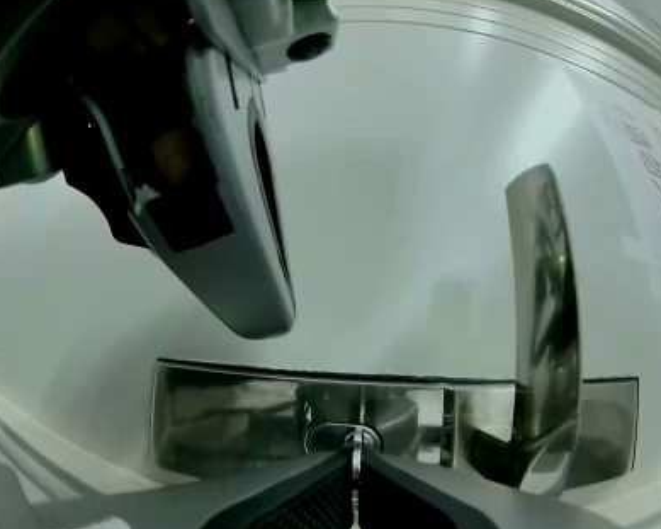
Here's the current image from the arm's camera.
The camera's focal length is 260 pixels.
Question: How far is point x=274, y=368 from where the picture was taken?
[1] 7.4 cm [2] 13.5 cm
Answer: 2

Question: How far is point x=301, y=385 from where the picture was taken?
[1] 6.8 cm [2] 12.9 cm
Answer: 2

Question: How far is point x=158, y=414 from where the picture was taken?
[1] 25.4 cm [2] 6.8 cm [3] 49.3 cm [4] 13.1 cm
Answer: 4

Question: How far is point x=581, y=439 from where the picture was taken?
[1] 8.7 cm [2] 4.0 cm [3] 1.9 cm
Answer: 1

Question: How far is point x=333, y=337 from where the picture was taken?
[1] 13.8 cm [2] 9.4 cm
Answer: 1

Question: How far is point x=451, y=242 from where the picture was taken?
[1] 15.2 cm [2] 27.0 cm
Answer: 1

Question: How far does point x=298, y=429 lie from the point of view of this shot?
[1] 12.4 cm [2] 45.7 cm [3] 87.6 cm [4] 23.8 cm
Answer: 1

